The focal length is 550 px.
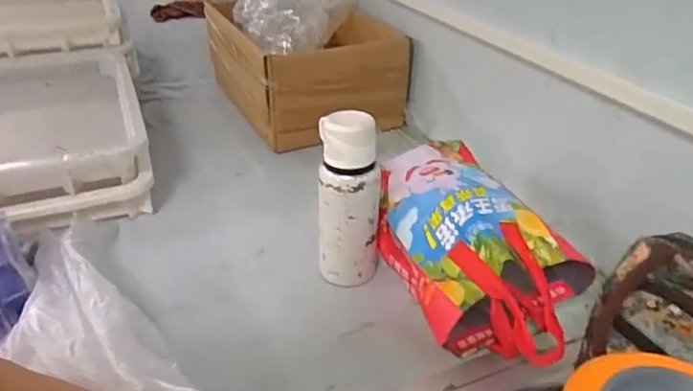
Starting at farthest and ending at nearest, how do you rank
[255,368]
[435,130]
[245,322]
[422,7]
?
[435,130], [422,7], [245,322], [255,368]

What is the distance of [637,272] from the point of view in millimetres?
500

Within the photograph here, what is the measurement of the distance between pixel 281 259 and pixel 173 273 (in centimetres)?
14.9

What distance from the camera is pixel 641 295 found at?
0.487m

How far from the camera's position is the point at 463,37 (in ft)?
2.938

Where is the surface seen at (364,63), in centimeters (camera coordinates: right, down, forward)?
(3.3, -24.4, 101.8)

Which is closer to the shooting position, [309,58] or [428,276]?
[428,276]

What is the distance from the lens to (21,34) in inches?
44.34

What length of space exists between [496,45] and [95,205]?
641mm

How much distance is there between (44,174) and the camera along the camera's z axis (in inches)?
30.52

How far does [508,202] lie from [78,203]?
606mm

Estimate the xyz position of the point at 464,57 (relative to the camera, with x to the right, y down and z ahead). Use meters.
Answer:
(0.198, -0.231, 0.916)

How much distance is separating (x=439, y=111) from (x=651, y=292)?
60.2 centimetres

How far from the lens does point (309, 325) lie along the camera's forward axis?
68.1cm

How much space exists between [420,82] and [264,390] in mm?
662

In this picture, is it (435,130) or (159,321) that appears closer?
(159,321)

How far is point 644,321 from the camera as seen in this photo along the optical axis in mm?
487

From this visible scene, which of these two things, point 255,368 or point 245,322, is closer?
point 255,368

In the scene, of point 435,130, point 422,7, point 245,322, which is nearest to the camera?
point 245,322

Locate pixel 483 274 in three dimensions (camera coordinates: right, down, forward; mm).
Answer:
(148, 85, 589)

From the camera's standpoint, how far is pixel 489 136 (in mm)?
934

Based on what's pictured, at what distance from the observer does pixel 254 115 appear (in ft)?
3.571

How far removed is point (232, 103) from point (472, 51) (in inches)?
22.39
